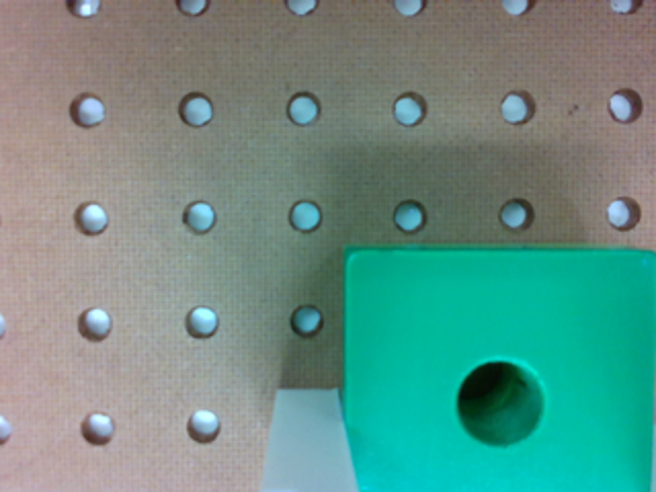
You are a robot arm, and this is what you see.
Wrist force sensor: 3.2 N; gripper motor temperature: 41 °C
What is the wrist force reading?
3.2 N
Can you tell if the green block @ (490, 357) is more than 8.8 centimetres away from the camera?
no
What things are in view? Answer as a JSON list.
["pegboard", "green block with a hole", "pale grey piece"]
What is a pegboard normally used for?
Hanging tools or other items
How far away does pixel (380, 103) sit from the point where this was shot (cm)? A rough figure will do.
That's 15 centimetres.
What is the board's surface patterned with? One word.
Holes
